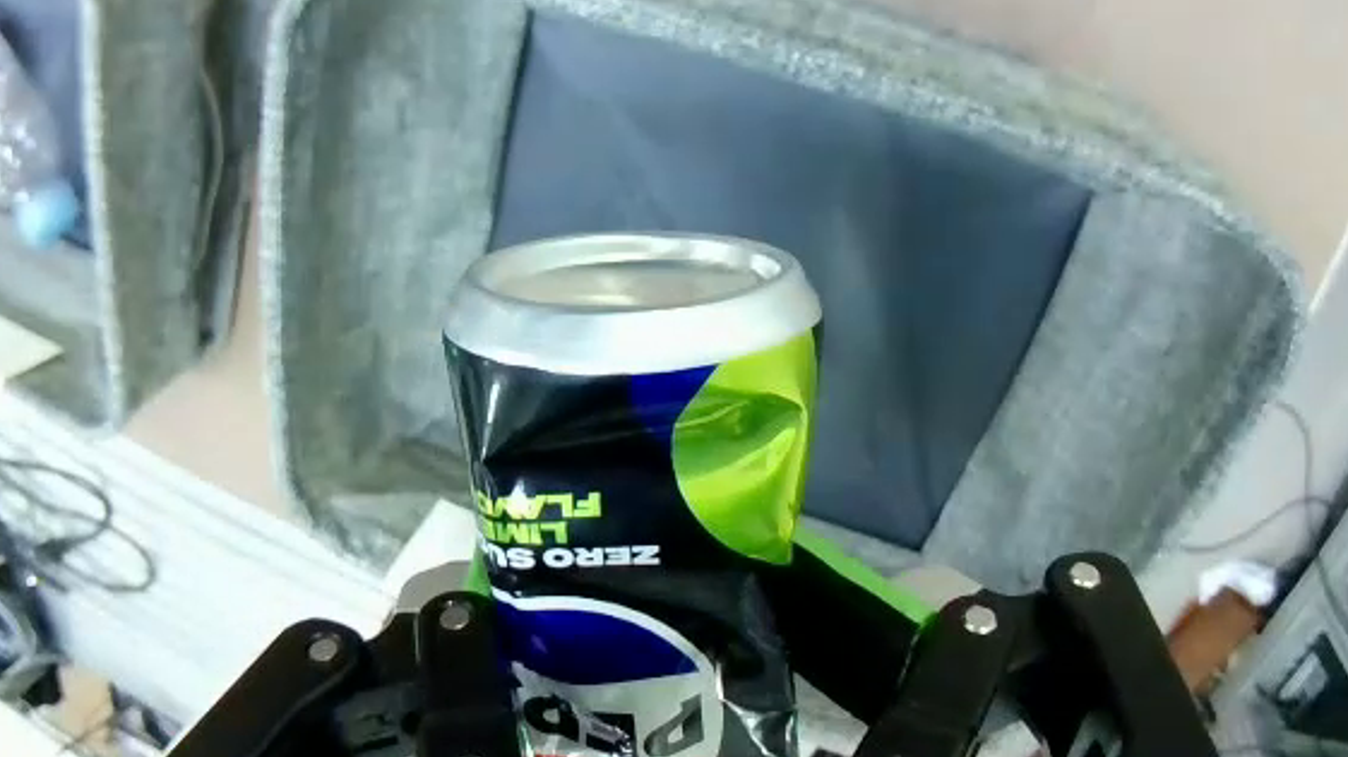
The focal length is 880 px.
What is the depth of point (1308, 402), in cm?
98.0
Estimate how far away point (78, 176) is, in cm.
37.0
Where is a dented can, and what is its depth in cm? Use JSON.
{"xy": [630, 371], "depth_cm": 10.4}
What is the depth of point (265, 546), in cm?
64.2
